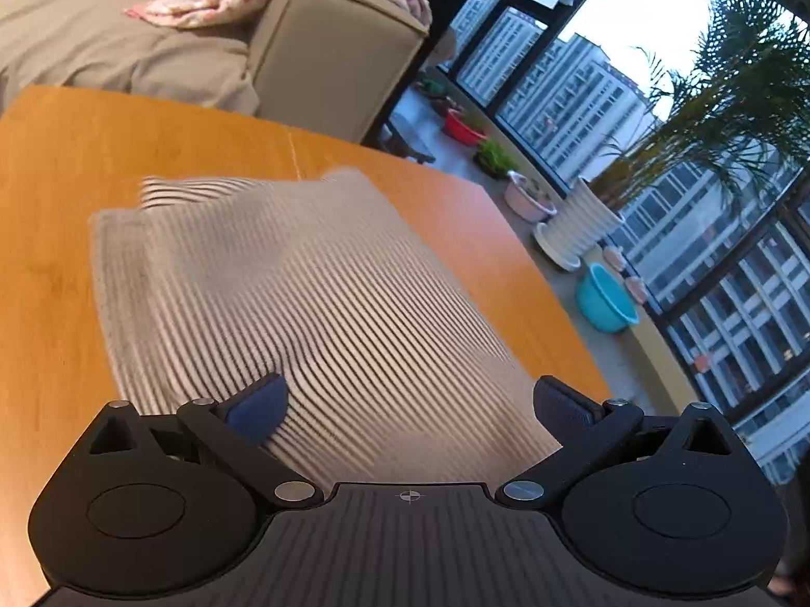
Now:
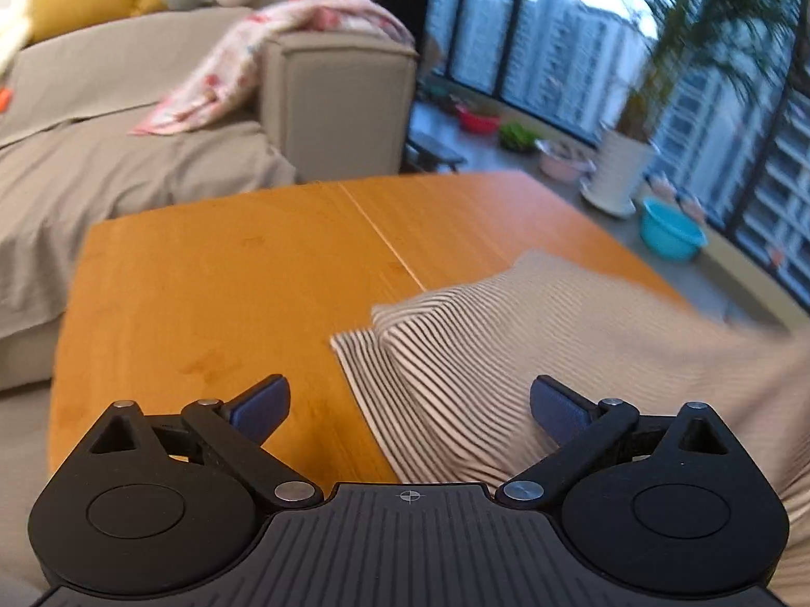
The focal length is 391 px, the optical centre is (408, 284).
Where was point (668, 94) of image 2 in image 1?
[654, 176]
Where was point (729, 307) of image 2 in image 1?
[638, 390]
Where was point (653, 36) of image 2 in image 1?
[663, 118]
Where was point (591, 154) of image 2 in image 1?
[557, 201]
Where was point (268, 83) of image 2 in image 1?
[271, 8]
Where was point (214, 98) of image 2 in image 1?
[215, 5]
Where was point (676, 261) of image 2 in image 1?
[601, 329]
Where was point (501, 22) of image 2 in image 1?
[523, 46]
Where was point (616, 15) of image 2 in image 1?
[636, 86]
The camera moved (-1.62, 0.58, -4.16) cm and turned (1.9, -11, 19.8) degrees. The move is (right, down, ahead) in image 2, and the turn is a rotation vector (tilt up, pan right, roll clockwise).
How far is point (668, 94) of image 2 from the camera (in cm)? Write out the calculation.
In image 1: (654, 176)
Lens distortion: too large to triangulate
Estimated depth: about 135.2 cm
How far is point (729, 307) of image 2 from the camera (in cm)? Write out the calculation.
In image 1: (638, 390)
Lens distortion: too large to triangulate
Estimated depth: about 132.4 cm
